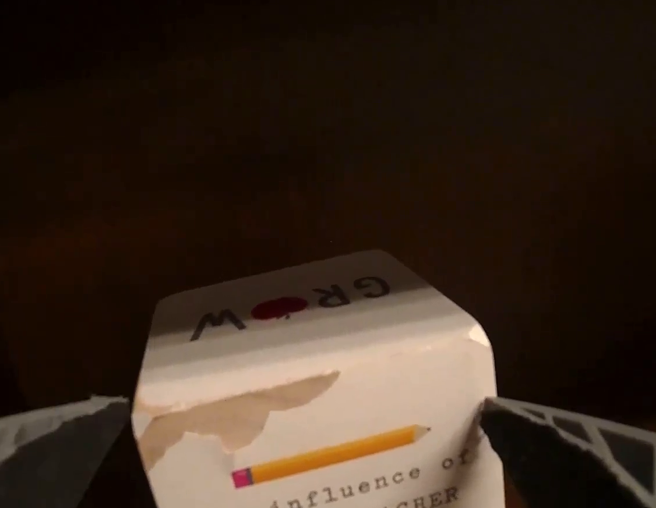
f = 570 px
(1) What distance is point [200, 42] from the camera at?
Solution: 28.9 cm
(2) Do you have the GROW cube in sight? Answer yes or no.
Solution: Yes
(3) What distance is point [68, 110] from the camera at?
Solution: 29.4 cm
